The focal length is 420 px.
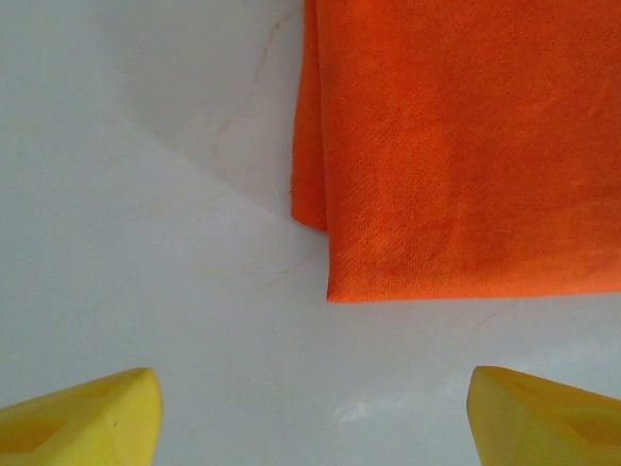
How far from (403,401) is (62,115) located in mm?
212

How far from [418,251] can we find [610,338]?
11.1 centimetres

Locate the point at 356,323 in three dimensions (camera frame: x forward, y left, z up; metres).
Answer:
(0.198, -0.022, -0.043)

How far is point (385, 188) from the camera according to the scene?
15.9 centimetres

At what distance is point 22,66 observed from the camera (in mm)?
191

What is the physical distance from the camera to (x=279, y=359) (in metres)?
0.20

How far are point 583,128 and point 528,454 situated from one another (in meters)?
0.14

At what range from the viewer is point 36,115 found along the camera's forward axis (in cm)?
19.3

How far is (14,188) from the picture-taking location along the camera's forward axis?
0.20 m

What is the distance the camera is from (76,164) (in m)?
0.20

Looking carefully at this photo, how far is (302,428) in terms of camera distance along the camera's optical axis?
20.6 cm

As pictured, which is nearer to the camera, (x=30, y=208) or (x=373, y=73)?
(x=373, y=73)

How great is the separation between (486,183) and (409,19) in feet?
0.23

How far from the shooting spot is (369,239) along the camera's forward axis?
0.538 ft

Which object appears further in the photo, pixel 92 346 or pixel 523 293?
pixel 92 346

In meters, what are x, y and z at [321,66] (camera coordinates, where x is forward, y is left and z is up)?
(0.162, -0.004, 0.065)

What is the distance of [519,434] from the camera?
7.2cm

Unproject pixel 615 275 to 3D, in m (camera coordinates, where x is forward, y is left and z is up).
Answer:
(0.164, -0.120, -0.017)

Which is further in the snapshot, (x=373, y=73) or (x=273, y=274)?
(x=273, y=274)

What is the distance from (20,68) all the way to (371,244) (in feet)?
0.59

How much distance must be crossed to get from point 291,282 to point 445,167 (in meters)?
0.09
